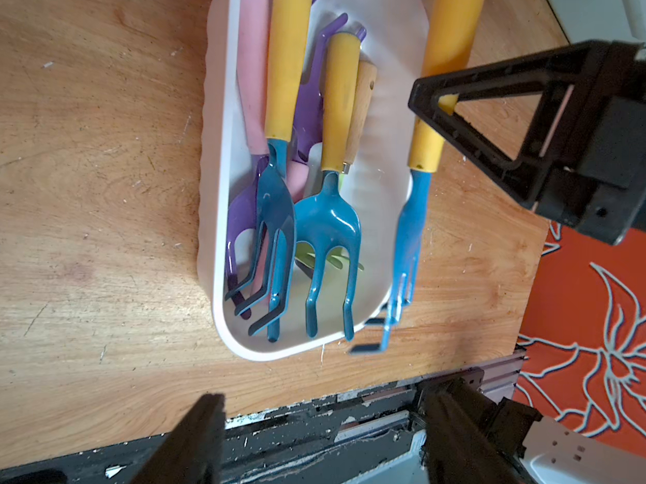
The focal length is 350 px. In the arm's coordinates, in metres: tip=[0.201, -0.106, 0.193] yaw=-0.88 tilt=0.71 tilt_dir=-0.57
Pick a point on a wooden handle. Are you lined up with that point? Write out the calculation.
Wooden handle: pixel (367, 71)
Going straight down, the gripper lands at: (147, 236)
Offset right in the picture ≈ 0.172 m
Offset up in the picture ≈ 0.103 m
Picture right, in the arm's axes = (cos(yaw), sin(yaw)) = (cos(-0.88), sin(-0.88)) = (0.637, -0.771)
Picture up, in the arm's axes = (-sin(yaw), cos(yaw)) = (0.771, 0.637)
Move = offset right × picture right + offset up × picture up = 0.172 × (0.637, -0.771) + 0.103 × (0.771, 0.637) = (0.189, -0.067) m
New position = tip + move = (0.201, -0.106) + (0.189, -0.067) = (0.390, -0.173) m
Length of the move = √(0.189² + (-0.067)²) = 0.201 m
Lined up (within 0.02 m)? 0.201 ≥ 0.02, so no
